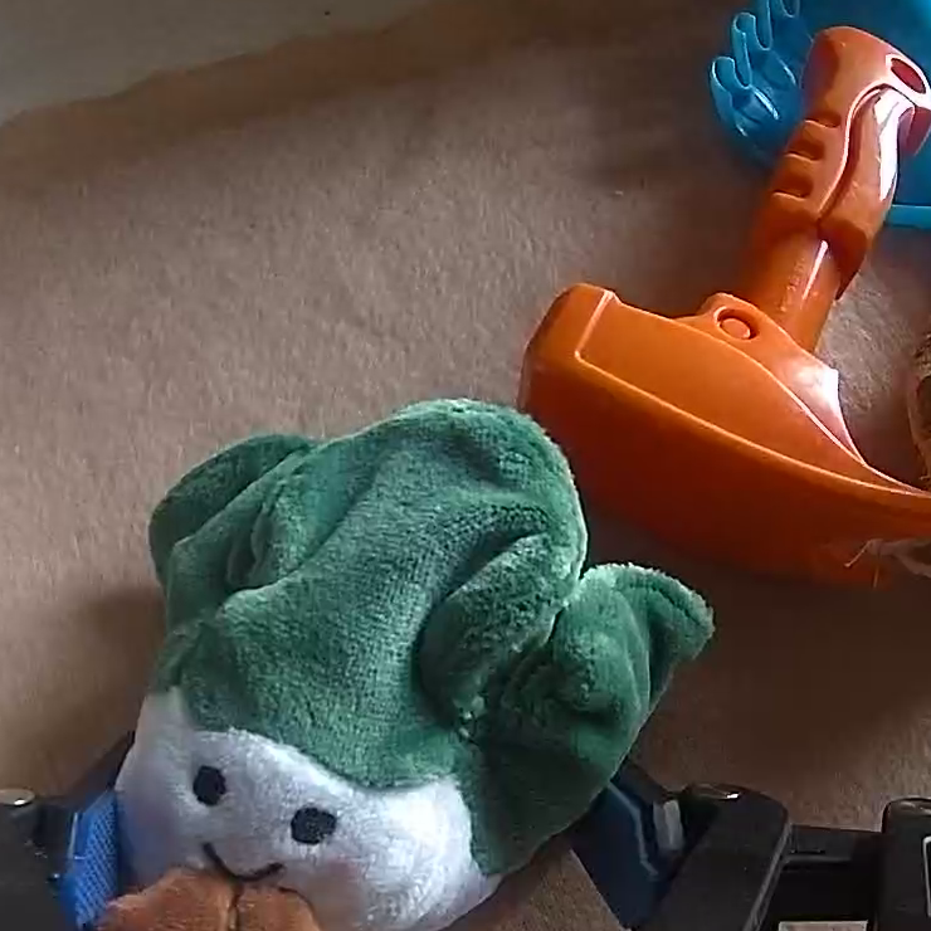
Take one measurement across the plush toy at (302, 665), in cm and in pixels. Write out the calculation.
True span ≈ 7.4 cm
Edges: (155, 510), (505, 880)
Apparent span = √((505 − 155)² + (880 − 510)²) = 509 px
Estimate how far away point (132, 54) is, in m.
0.222
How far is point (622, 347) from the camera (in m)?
0.143
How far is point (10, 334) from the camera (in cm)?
19.1
